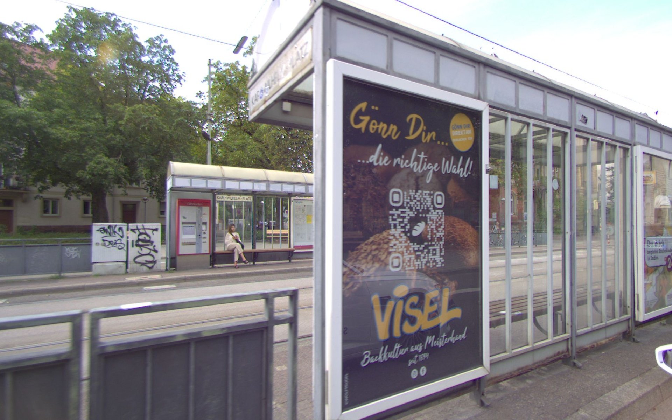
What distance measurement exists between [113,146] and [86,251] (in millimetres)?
13884

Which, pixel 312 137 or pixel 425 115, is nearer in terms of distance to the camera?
pixel 312 137

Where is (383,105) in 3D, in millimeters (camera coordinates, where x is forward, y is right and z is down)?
(2007, 264, -596)

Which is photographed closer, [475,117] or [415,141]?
[415,141]

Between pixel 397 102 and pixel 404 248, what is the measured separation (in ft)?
2.85

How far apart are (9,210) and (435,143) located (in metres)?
40.3

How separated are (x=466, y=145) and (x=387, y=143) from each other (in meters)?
0.69

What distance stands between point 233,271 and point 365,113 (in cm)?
795

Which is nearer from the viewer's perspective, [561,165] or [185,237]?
[561,165]

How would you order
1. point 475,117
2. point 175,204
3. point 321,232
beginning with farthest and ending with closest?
1. point 175,204
2. point 475,117
3. point 321,232

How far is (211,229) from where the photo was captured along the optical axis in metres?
10.8

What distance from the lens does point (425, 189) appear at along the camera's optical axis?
2.24 metres

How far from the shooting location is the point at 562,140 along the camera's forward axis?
3157 millimetres

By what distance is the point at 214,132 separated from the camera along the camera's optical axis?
23.1 meters

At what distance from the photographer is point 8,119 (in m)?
16.8

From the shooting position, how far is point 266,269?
31.2 feet

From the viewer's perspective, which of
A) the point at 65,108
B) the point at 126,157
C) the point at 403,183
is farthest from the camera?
the point at 126,157

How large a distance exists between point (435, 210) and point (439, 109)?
0.63 m

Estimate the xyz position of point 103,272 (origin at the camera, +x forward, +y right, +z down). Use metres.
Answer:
(8.42, -5.75, 1.42)

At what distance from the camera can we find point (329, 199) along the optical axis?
5.70ft

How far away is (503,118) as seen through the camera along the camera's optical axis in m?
2.69

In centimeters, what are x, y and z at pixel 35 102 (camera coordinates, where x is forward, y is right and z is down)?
(1763, -1548, -543)

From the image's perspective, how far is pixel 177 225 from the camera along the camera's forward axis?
9.77 m
